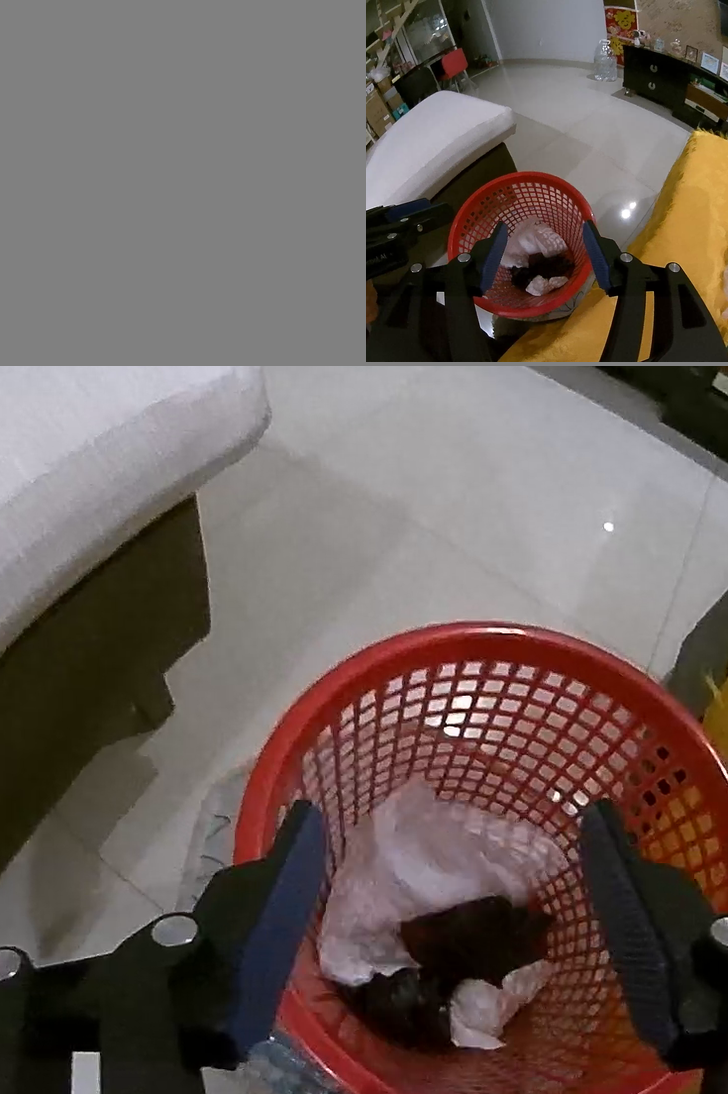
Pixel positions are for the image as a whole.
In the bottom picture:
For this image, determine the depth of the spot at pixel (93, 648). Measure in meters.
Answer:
0.402 meters
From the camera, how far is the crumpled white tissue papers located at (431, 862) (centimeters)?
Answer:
32.0 centimeters
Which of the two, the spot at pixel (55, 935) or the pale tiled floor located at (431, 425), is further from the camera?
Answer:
the pale tiled floor located at (431, 425)
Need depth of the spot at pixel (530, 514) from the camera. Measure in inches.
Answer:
35.5 inches
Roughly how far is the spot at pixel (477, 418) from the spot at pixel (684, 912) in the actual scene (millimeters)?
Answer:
1124 millimeters
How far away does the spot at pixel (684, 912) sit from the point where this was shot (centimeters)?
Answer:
7.9 centimeters
